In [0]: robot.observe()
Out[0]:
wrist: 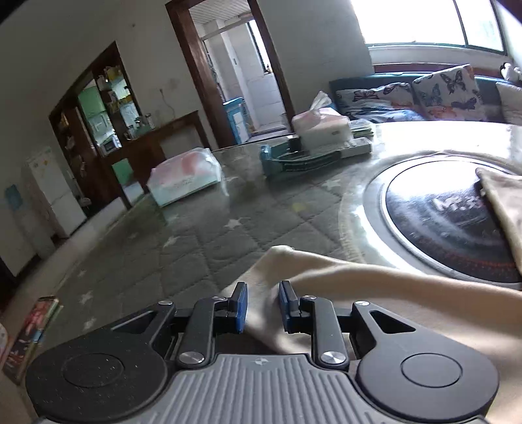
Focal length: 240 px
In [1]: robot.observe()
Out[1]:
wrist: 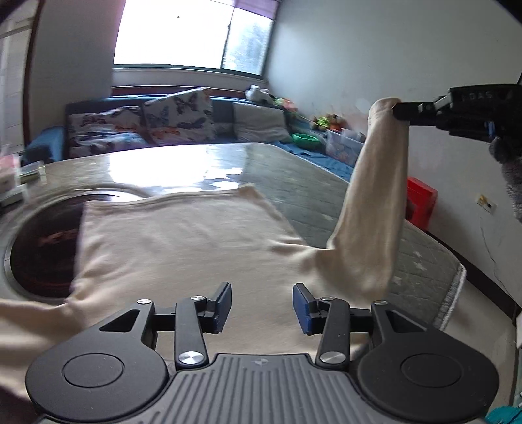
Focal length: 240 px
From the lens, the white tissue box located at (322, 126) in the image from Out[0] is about 1.2 feet away.
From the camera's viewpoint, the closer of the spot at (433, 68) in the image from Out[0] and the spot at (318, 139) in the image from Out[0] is the spot at (318, 139) in the image from Out[0].
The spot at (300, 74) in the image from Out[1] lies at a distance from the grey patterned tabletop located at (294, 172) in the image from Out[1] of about 8.5 feet.
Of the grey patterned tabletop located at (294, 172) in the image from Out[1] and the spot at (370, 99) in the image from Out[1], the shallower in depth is the grey patterned tabletop located at (294, 172) in the image from Out[1].
